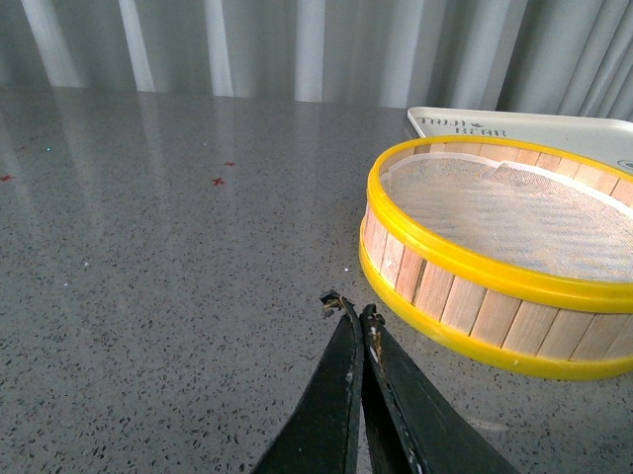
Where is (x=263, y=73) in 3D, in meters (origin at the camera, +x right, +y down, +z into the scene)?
(-0.092, -0.296, 0.685)

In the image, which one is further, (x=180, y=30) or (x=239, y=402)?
(x=180, y=30)

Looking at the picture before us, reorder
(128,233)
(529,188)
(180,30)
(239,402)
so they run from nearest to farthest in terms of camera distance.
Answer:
(239,402) → (128,233) → (529,188) → (180,30)

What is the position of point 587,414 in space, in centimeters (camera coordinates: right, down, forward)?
(14.2, 9.0, 20.6)

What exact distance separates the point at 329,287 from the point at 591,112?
684 mm

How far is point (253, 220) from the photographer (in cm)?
34.8

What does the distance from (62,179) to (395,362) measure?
0.427 metres

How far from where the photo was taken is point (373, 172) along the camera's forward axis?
29.1cm

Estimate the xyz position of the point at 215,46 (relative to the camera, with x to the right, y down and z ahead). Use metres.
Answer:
(-0.166, -0.322, 0.642)

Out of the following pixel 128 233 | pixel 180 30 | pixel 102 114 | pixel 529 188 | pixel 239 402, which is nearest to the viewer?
pixel 239 402

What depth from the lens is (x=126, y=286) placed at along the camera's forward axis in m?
0.267

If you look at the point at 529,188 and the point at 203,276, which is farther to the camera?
the point at 529,188

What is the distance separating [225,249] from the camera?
1.016 ft

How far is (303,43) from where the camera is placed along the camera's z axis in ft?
2.116

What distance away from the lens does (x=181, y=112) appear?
609mm

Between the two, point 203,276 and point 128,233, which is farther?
point 128,233

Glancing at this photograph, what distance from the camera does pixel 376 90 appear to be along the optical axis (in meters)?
0.698

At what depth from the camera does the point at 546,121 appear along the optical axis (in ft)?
2.177

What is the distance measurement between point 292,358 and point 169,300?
0.094 metres

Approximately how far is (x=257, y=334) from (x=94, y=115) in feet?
1.670

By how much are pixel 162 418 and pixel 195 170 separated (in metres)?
0.294

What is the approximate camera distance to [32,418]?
187mm

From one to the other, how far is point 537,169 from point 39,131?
23.06 inches
